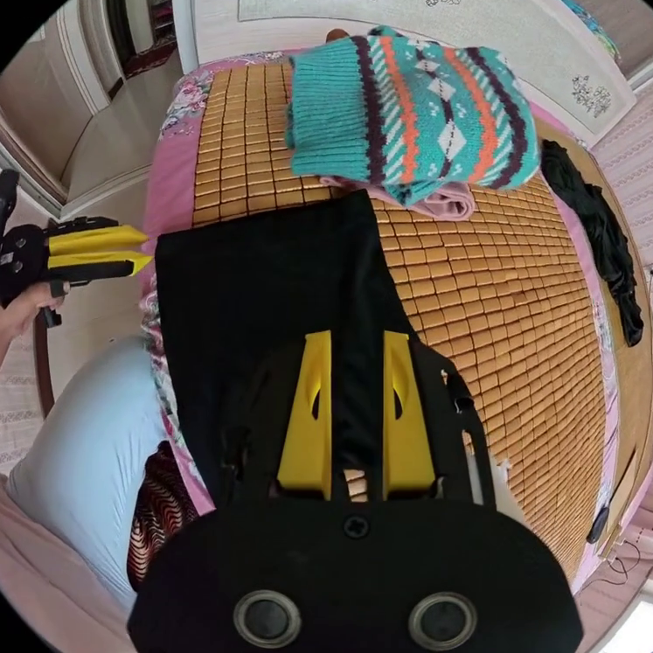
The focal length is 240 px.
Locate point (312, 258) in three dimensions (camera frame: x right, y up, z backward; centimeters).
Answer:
(-1.8, 8.3, -29.3)

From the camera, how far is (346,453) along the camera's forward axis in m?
0.265

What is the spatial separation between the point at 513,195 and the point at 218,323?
0.584 meters

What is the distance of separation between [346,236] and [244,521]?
30.5 centimetres

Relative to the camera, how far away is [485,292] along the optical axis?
0.321 metres

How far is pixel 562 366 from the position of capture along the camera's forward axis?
33.0 cm

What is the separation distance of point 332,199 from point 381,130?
12.1 cm

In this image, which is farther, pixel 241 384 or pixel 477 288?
pixel 477 288

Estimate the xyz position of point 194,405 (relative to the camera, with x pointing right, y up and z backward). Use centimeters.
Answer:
(-15.1, -8.6, -25.0)

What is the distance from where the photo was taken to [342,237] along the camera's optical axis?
0.301m

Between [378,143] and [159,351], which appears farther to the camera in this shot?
[159,351]

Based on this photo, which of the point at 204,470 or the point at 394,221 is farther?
the point at 394,221

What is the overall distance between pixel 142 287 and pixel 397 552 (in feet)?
1.241

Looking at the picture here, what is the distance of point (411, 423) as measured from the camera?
7.0 cm

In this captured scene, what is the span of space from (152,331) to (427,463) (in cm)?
32.8

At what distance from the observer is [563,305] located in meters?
0.348

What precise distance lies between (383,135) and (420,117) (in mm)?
45

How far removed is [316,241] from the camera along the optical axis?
0.975 ft

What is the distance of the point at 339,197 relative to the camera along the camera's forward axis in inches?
12.31

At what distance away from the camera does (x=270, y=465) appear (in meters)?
0.062

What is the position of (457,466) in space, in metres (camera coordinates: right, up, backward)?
(0.035, -0.039, -0.055)
